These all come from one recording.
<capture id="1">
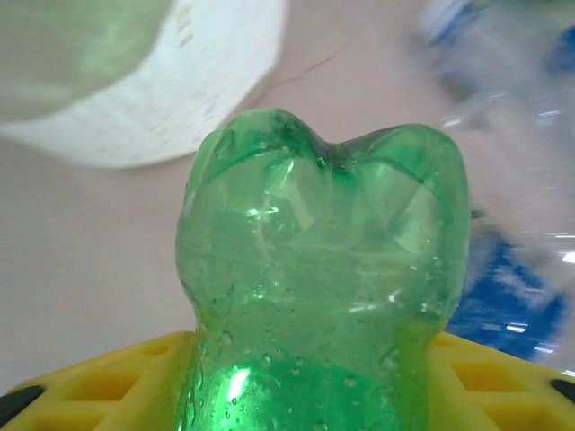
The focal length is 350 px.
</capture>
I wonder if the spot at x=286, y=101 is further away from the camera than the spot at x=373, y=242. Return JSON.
{"answer": true}

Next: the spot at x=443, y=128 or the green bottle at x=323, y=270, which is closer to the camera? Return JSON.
{"answer": "green bottle at x=323, y=270"}

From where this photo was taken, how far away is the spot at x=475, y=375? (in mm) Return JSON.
{"answer_mm": 71}

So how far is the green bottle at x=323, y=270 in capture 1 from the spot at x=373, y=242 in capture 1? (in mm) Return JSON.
{"answer_mm": 13}

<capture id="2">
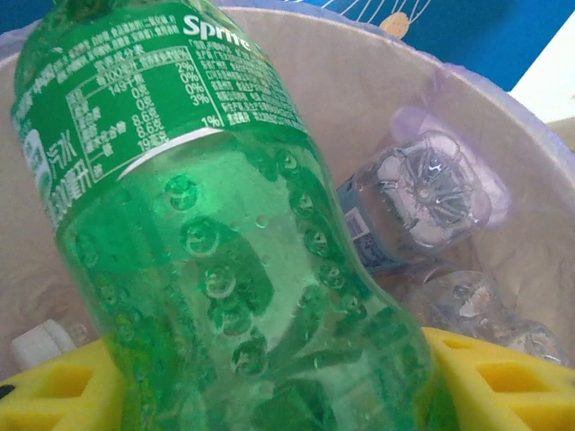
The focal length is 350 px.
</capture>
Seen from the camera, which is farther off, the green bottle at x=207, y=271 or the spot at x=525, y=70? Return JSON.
{"answer": "spot at x=525, y=70"}

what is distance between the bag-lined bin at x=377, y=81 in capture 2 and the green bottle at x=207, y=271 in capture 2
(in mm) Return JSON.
{"answer_mm": 181}

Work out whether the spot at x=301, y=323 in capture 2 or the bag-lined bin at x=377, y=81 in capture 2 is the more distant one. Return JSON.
{"answer": "bag-lined bin at x=377, y=81 in capture 2"}

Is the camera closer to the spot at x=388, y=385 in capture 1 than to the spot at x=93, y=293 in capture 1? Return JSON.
{"answer": true}

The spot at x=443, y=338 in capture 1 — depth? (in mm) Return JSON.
{"answer_mm": 82}

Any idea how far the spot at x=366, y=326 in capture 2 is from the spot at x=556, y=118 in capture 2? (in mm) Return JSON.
{"answer_mm": 690}

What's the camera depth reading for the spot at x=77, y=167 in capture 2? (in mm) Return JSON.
{"answer_mm": 75}

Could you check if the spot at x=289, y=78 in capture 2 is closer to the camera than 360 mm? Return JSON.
{"answer": true}

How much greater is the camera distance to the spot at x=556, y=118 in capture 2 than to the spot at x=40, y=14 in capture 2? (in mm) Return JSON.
{"answer_mm": 294}

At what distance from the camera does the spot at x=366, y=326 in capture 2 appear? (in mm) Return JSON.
{"answer_mm": 71}

